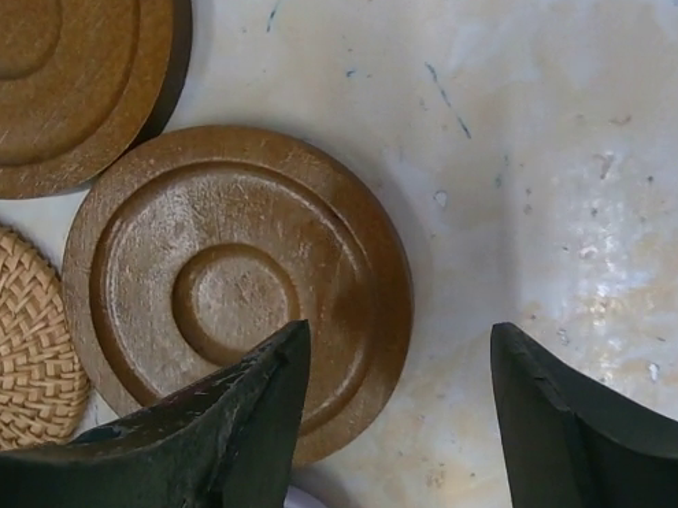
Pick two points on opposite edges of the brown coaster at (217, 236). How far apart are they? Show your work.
Actual size ≈ 10.8 cm
Opposite edges: (70, 235), (409, 335)
Size in the image = √((409 − 70)² + (335 − 235)²) = 353 px
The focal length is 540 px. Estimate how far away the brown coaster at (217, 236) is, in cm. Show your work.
Depth = focal length × actual size / size in the image = 540 × 10.8 / 353 = 16.5 cm
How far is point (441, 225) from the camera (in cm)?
16.1
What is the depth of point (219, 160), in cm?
15.4
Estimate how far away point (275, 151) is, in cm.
15.1
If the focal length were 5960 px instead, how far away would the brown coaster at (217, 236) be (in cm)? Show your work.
Depth = focal length × actual size / size in the image = 5960 × 10.8 / 353 = 182.3 cm
